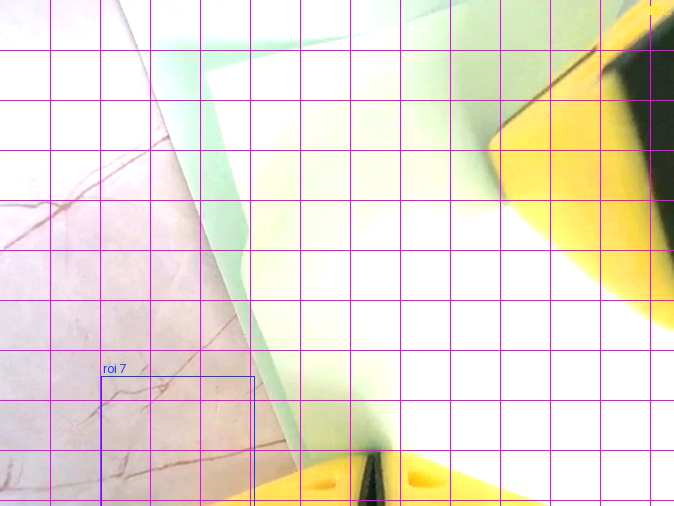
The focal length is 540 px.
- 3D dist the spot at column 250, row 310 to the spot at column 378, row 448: 3.3 centimetres
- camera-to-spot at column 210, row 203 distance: 8.2 centimetres
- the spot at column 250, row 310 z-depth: 8.4 centimetres
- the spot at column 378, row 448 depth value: 9.1 centimetres
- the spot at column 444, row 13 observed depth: 9.1 centimetres
